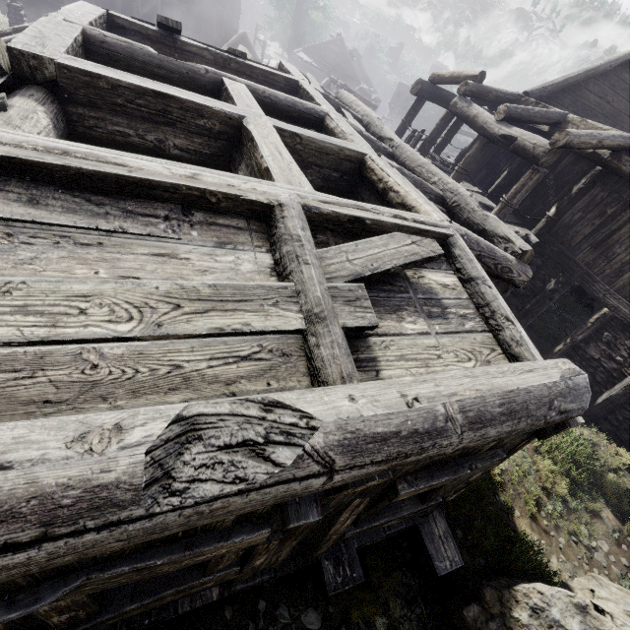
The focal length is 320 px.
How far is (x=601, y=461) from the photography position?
7.37m

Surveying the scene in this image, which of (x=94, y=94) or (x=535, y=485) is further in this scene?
(x=535, y=485)

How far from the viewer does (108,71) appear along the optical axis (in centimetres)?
379

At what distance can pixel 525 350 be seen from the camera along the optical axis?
3143 mm

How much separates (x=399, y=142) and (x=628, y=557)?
32.3 feet

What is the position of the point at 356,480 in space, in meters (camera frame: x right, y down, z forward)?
(0.24, 0.95, 1.80)

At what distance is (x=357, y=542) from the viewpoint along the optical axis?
400 cm

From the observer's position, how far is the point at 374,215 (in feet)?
11.0

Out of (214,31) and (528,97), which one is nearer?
(528,97)

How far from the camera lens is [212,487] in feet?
4.42

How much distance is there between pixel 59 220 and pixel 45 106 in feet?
8.06

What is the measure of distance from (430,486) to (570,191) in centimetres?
1076

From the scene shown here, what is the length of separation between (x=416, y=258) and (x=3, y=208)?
124 inches

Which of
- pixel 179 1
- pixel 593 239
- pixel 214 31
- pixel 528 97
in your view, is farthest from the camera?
pixel 214 31

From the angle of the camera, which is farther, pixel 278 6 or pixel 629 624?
pixel 278 6

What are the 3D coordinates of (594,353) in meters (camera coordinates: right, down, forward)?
(7.58, 1.06, 8.55)

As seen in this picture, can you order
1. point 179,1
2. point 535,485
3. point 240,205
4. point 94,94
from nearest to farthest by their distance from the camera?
point 240,205 → point 94,94 → point 535,485 → point 179,1

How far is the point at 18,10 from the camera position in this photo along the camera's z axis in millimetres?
15477

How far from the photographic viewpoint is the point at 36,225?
201 cm

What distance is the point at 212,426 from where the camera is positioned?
1.48 metres

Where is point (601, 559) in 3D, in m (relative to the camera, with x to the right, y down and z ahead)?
(5.15, 4.39, 5.65)

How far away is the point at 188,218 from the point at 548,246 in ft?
36.4

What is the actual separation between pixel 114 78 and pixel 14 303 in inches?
136
